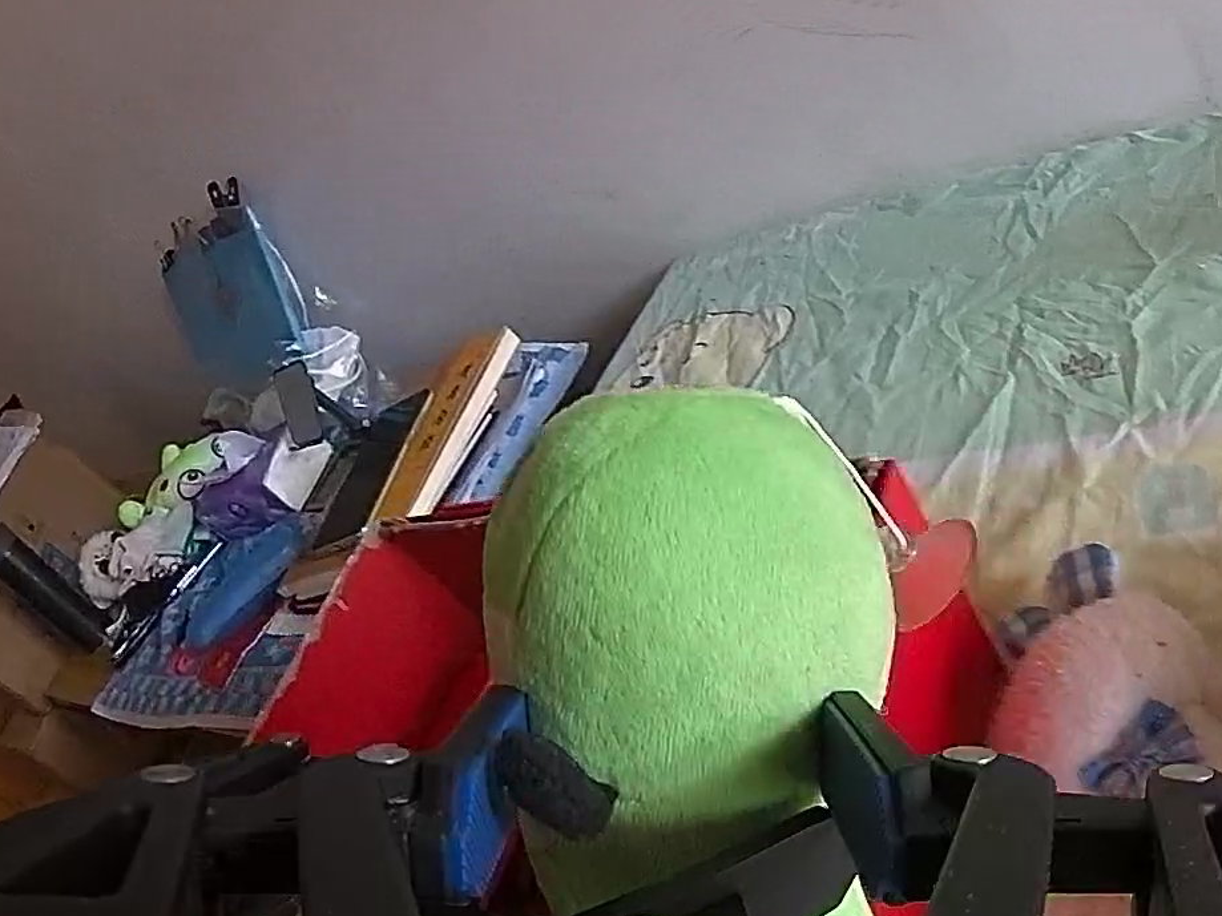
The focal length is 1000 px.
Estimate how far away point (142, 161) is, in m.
1.010
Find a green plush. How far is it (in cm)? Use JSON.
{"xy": [684, 549], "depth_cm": 13.5}
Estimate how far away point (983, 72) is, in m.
0.629
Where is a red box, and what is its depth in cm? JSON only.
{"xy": [395, 664], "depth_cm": 48.9}
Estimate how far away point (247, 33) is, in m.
0.821
